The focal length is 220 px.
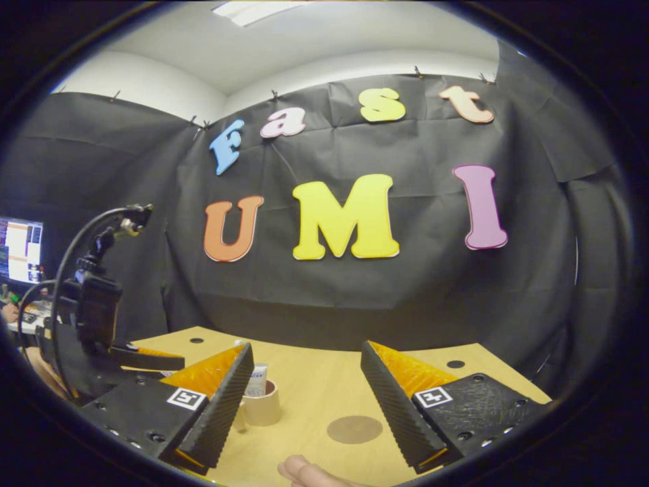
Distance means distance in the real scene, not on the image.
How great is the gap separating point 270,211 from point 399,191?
0.49 m

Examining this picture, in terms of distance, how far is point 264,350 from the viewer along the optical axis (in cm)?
63.5

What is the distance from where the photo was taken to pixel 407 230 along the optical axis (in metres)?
0.63

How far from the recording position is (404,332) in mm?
592

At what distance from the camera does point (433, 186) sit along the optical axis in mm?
614

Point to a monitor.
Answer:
[17, 249]

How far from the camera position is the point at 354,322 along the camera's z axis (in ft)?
2.10

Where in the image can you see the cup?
(266, 407)

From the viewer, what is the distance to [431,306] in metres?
0.57

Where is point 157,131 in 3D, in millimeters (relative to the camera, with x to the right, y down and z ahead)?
(-1140, -908, 968)

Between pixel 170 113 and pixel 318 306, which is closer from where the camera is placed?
pixel 318 306

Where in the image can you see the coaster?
[353, 429]

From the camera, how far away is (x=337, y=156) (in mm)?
797

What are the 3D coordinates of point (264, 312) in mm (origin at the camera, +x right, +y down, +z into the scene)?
(-215, 283, 735)

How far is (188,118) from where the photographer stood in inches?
47.56

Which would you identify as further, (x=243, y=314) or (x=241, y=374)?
(x=243, y=314)

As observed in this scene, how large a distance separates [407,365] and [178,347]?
77.6 centimetres

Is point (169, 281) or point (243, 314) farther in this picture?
point (169, 281)

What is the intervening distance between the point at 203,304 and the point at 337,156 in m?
0.92

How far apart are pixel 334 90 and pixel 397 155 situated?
0.63 m
